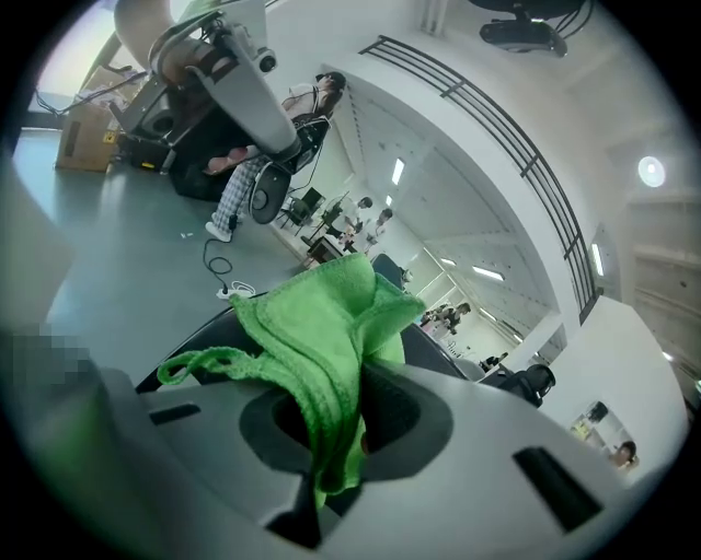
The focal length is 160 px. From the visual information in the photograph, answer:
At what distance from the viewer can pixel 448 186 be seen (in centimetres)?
243.0

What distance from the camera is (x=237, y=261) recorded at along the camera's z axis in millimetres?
1097

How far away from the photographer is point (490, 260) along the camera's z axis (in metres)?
3.04

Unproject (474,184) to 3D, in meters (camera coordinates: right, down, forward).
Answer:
(1.773, -1.333, 1.832)

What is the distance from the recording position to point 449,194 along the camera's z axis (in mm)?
2592

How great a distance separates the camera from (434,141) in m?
1.66

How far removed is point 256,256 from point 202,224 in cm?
54.2

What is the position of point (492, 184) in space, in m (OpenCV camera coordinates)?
(1.599, -1.054, 1.363)

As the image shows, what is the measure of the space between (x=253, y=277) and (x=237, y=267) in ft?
0.46

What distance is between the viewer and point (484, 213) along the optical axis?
215.1cm

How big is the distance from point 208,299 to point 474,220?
3749 mm

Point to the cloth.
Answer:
(328, 328)

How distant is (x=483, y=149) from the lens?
125.6 cm

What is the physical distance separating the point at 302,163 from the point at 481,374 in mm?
1825

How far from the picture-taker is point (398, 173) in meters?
2.91
